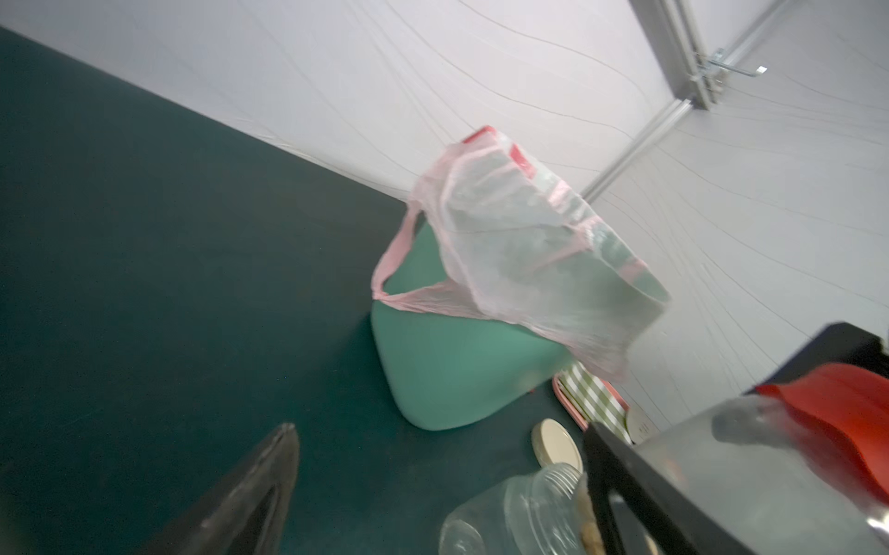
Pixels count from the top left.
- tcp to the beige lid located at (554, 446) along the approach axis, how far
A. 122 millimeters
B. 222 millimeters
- B
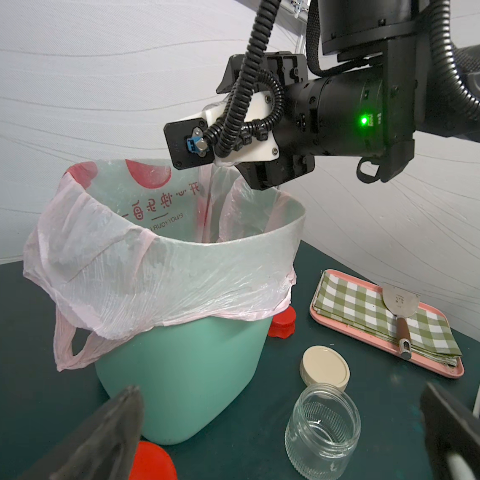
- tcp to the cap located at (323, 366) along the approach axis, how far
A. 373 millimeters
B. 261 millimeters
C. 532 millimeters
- B
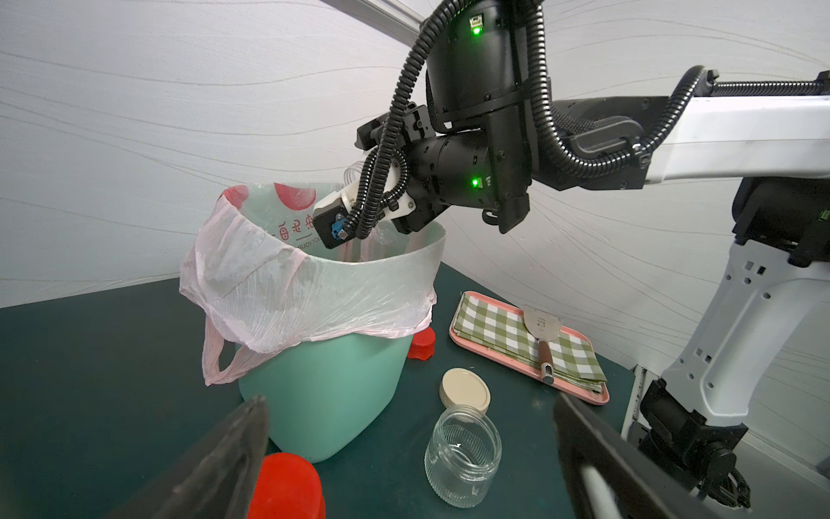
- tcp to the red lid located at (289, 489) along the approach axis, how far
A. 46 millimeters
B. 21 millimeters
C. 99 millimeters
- A
